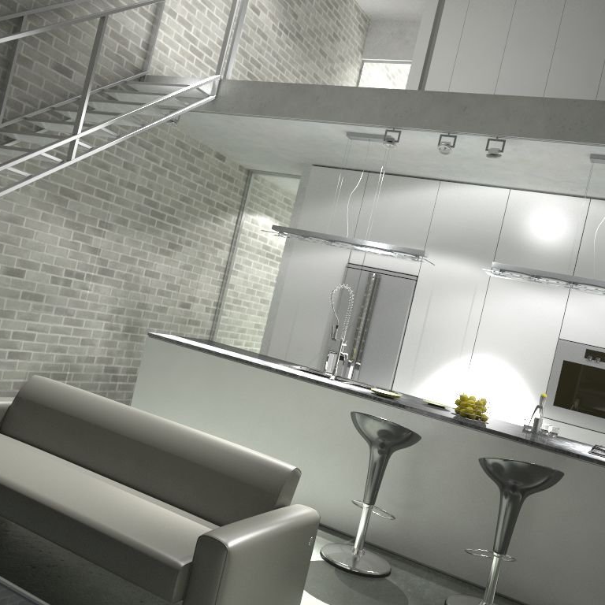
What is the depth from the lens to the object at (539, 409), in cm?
488.3
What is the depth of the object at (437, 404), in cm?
522.7
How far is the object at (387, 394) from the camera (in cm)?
499.6
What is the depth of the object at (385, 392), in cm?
499.6
